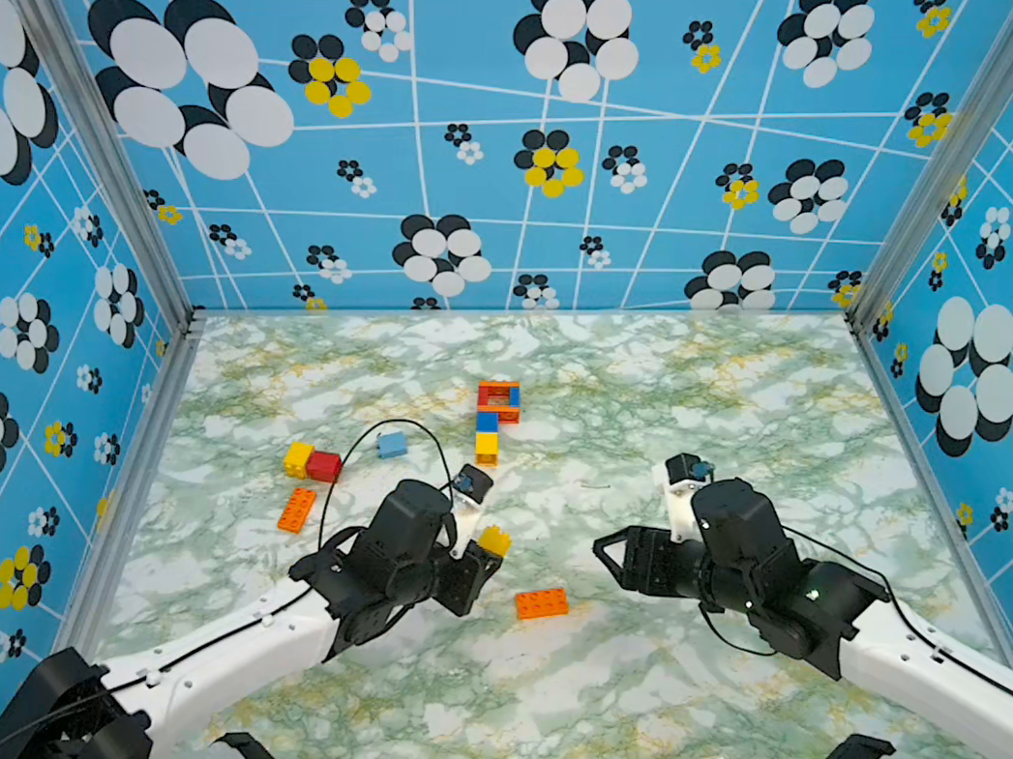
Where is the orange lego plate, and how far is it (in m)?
(500, 397), 1.098 m
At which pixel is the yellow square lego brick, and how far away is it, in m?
(295, 461), 1.015 m
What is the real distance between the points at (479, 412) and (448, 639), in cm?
32.7
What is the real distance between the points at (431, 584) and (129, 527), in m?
0.53
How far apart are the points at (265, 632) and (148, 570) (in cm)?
48.8
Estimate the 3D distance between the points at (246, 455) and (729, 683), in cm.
71.6
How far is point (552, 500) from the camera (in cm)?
99.9
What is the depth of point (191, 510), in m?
1.00
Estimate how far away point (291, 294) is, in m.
1.24
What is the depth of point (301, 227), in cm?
114.0
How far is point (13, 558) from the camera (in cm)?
83.8
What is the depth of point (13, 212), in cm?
83.7
